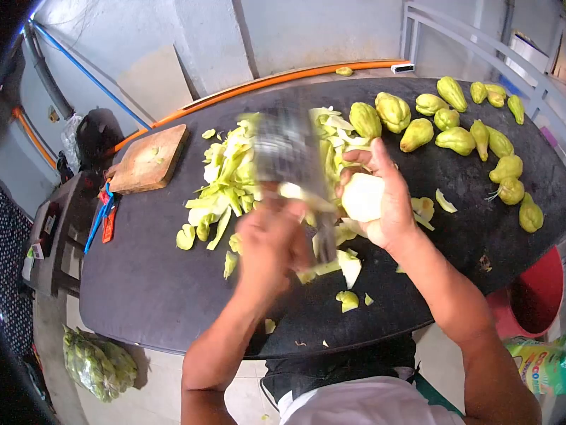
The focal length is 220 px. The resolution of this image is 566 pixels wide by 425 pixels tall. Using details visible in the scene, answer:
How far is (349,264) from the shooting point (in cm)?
33.0

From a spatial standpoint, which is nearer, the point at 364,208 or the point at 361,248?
the point at 364,208

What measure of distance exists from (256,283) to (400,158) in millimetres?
396

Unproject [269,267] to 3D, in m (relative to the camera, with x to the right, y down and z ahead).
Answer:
(-0.015, 0.059, 0.229)

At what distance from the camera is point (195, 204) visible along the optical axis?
43.9cm

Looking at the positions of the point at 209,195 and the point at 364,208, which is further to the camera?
the point at 209,195

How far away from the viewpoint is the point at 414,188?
1.235ft

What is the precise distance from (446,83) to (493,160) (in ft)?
0.965

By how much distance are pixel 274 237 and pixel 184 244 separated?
28.1 centimetres

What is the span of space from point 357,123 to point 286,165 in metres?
0.295

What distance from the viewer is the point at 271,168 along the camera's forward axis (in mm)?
236

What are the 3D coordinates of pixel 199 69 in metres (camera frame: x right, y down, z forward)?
(-0.703, -1.110, 1.366)

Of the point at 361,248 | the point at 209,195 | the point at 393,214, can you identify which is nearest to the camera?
the point at 393,214

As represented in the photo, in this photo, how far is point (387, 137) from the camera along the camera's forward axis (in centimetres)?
44.9

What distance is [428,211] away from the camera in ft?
1.137

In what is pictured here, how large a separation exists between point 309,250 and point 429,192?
29.5 centimetres

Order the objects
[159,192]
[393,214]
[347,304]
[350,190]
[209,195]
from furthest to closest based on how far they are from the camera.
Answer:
[159,192] → [209,195] → [347,304] → [350,190] → [393,214]

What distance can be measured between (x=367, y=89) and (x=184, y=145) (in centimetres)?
61.3

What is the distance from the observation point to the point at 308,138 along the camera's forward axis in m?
0.236

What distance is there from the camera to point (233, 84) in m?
1.493

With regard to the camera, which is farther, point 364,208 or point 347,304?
point 347,304

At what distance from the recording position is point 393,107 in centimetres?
40.2

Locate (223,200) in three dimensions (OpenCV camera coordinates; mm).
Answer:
(-124, -23, 438)
